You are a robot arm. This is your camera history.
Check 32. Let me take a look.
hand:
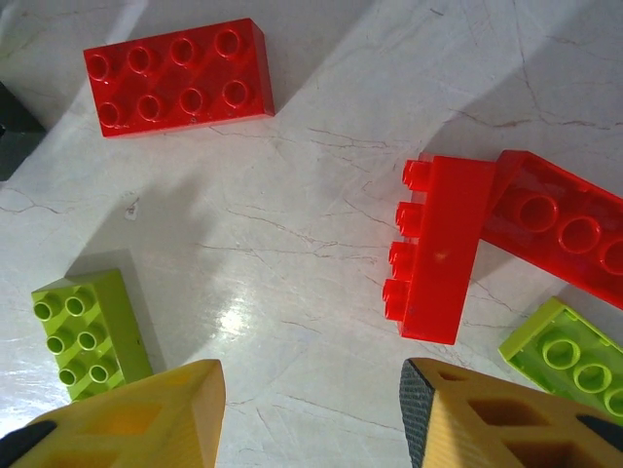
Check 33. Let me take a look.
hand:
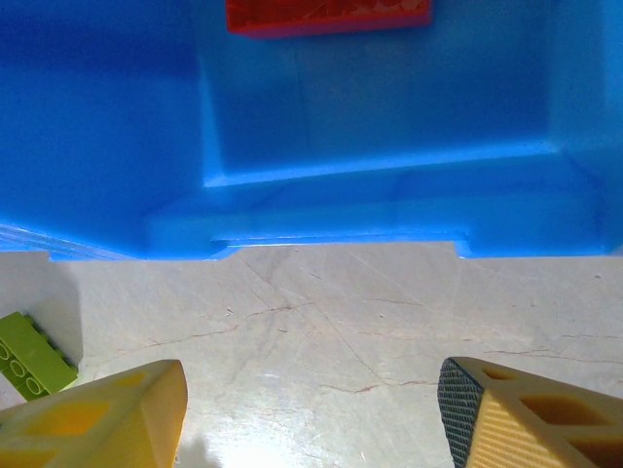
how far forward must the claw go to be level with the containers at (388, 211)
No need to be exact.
2 cm

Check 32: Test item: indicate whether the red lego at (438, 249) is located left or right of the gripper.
right

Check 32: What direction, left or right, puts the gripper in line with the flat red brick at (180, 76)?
left

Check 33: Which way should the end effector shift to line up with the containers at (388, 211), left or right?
right

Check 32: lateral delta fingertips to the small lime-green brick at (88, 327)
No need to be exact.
left by 10 cm

